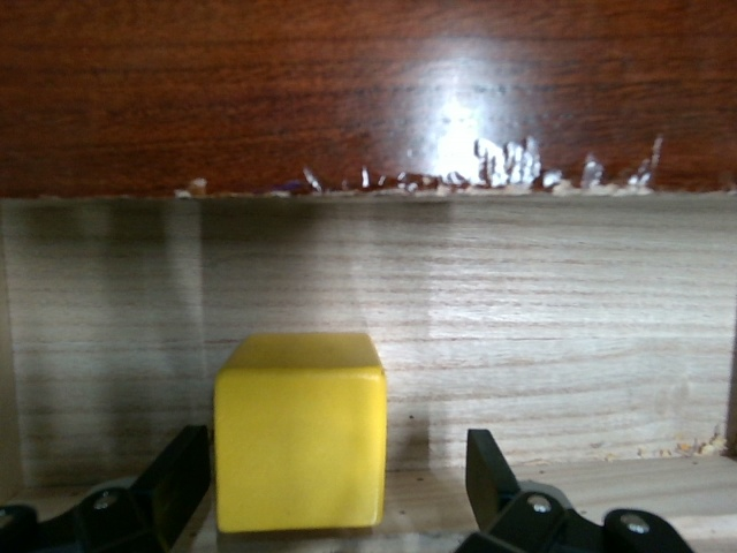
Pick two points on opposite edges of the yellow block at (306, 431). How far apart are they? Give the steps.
Actual size ~ 4.8 cm
Edge pixels: (216, 433), (386, 430)
Apparent size = sqrt((386 - 216)**2 + (433 - 430)**2) = 170 px
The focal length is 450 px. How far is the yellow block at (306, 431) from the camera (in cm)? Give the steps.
Depth = focal length * actual size / apparent size = 450 * 4.8 / 170 = 12.7 cm
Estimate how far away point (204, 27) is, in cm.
8.3
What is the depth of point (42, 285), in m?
0.164
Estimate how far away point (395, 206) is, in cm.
17.4
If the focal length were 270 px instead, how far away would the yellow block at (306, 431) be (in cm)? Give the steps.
Depth = focal length * actual size / apparent size = 270 * 4.8 / 170 = 7.6 cm
